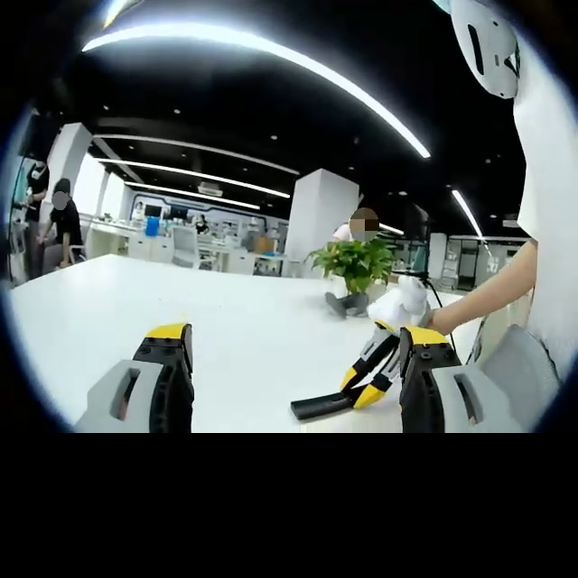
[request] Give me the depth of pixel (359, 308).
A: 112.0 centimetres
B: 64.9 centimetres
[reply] B: 64.9 centimetres
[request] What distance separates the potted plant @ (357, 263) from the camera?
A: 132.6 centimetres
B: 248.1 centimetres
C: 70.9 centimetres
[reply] C: 70.9 centimetres
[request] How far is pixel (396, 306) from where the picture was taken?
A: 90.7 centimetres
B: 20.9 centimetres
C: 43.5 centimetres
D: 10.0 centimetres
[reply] B: 20.9 centimetres
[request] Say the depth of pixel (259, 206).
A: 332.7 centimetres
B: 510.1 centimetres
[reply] B: 510.1 centimetres
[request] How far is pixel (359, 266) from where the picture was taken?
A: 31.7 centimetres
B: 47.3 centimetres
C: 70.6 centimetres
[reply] C: 70.6 centimetres
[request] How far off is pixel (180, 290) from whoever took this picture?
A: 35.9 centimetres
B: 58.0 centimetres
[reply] B: 58.0 centimetres
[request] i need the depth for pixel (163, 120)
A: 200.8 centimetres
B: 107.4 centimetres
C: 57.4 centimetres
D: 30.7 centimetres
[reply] A: 200.8 centimetres
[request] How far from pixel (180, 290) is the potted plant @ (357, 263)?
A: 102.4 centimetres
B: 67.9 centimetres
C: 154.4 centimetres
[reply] B: 67.9 centimetres
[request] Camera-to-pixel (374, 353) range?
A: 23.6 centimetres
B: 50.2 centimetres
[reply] A: 23.6 centimetres
